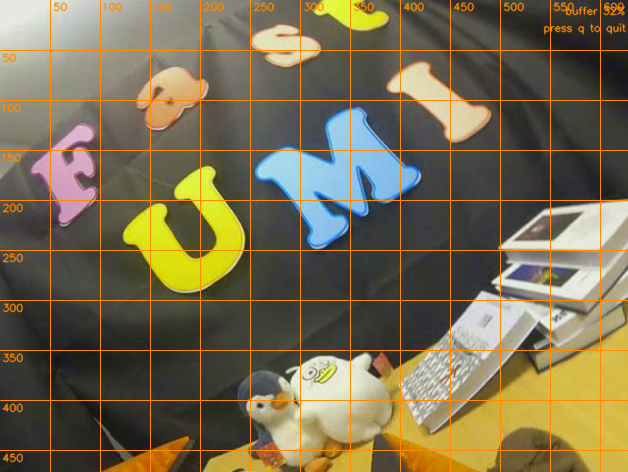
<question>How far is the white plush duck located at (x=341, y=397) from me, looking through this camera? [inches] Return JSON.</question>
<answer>{"answer_in": 20.6}</answer>
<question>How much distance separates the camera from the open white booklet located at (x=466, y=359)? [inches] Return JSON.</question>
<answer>{"answer_in": 19.0}</answer>
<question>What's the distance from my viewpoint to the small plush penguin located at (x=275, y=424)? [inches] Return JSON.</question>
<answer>{"answer_in": 20.0}</answer>
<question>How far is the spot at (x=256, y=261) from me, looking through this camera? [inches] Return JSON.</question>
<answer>{"answer_in": 36.5}</answer>
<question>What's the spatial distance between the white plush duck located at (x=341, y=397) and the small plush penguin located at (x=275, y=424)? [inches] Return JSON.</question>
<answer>{"answer_in": 4.8}</answer>
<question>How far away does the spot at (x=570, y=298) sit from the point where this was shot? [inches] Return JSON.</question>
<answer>{"answer_in": 15.6}</answer>
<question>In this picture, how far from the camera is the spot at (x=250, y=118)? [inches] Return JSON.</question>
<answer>{"answer_in": 38.3}</answer>
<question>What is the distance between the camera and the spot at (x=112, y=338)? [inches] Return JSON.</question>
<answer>{"answer_in": 34.9}</answer>
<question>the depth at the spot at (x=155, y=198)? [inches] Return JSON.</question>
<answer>{"answer_in": 37.6}</answer>
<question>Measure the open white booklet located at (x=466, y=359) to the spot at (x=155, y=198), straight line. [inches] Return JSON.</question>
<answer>{"answer_in": 35.5}</answer>
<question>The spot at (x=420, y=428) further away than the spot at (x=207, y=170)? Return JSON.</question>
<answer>{"answer": false}</answer>
